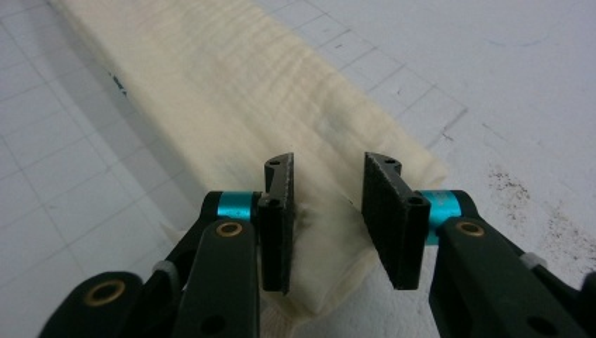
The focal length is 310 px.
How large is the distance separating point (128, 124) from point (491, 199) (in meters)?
0.155

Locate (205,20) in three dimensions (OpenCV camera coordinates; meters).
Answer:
(-0.047, -0.076, 0.157)

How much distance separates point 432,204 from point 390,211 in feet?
0.035

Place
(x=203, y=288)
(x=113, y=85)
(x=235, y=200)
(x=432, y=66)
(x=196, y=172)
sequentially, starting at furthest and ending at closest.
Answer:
(x=432, y=66) → (x=113, y=85) → (x=196, y=172) → (x=235, y=200) → (x=203, y=288)

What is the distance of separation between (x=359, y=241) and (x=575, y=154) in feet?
0.415

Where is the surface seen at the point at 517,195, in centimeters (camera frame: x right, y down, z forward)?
(9.3, 1.1, 12.7)

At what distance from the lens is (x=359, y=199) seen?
0.101m

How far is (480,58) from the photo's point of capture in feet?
0.572

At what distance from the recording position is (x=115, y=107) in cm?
13.3

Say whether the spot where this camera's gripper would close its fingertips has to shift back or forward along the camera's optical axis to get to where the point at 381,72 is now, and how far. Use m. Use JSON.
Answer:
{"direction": "forward", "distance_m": 0.048}

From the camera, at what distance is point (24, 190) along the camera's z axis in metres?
0.110

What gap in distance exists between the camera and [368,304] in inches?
3.93

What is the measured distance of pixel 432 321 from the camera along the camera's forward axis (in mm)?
99

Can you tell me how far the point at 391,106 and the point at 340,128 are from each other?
47 mm

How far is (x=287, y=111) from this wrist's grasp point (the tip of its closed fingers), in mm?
32

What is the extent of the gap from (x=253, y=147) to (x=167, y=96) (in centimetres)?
5.3

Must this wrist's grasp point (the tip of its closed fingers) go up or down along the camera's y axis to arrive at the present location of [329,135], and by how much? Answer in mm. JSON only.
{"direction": "up", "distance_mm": 19}

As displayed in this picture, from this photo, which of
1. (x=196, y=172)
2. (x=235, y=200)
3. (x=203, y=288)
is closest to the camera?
(x=203, y=288)

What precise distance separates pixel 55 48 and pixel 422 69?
0.187 m

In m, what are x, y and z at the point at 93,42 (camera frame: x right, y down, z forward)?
(-0.098, -0.060, 0.146)

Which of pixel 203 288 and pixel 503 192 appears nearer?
pixel 203 288

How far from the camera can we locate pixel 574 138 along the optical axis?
5.81 inches

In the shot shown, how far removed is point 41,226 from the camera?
4.08 inches

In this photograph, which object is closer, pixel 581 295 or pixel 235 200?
pixel 581 295

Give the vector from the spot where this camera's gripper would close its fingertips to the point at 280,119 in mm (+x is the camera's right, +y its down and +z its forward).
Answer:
(-15, -26, 5)

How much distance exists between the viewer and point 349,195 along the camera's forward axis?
102 mm

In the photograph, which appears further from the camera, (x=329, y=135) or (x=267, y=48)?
(x=267, y=48)
